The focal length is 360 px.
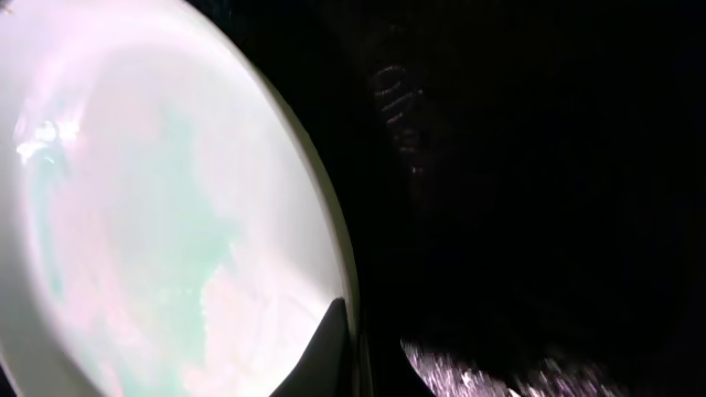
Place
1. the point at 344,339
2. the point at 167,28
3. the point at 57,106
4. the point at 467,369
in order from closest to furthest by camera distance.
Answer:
the point at 344,339 → the point at 467,369 → the point at 167,28 → the point at 57,106

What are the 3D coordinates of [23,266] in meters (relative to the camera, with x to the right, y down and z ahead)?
(-0.155, 0.033, 0.169)

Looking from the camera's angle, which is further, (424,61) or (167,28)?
(167,28)

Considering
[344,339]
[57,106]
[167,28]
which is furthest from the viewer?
[57,106]

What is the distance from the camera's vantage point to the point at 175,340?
0.14m

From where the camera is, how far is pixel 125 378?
0.508 feet

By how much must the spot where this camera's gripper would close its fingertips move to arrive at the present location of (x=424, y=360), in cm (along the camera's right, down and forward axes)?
(2.1, 1.0, 0.4)

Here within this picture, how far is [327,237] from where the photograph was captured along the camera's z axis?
0.10 m

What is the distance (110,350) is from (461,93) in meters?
0.18

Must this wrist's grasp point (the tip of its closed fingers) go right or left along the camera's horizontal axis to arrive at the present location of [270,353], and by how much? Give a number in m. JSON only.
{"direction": "left", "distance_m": 0.027}

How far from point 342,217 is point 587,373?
71 millimetres

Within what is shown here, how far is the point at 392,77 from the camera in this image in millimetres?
91

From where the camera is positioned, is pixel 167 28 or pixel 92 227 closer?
pixel 167 28

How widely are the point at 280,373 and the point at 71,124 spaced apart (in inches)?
5.21

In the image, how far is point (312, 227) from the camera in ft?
0.35

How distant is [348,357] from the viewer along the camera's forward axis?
70mm

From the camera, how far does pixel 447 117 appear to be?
87 millimetres

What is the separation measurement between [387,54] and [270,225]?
6.1cm

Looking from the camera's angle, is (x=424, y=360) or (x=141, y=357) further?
(x=141, y=357)

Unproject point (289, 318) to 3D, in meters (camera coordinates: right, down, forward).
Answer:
(-0.020, 0.039, 0.116)

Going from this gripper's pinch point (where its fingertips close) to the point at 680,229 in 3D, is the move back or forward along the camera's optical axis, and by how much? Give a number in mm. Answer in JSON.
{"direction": "back", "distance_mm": 22}

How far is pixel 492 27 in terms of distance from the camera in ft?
0.26

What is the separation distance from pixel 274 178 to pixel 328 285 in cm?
3.6

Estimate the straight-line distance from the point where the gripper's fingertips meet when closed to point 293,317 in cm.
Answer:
2.7

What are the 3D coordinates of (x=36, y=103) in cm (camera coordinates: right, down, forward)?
(-13.5, -4.1, 15.3)

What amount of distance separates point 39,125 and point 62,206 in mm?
37

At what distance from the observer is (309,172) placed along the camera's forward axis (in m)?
0.10
